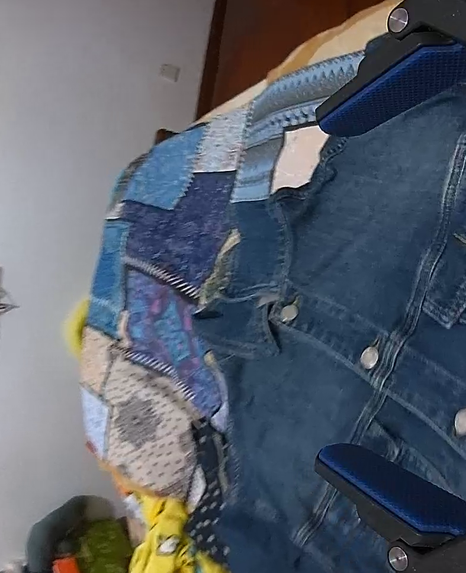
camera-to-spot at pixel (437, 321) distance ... 0.25 m
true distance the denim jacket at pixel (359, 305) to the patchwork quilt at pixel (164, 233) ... 0.42 m
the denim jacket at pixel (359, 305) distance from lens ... 0.31 m
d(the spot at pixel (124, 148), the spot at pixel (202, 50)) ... 0.74 m
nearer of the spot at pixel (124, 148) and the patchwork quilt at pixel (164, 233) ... the patchwork quilt at pixel (164, 233)
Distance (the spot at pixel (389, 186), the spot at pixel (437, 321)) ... 0.13 m
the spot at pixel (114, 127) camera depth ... 1.44 m
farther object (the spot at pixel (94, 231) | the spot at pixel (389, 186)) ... the spot at pixel (94, 231)
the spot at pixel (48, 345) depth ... 1.37 m
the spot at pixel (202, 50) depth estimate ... 1.64 m
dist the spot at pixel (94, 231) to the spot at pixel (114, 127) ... 0.48 m
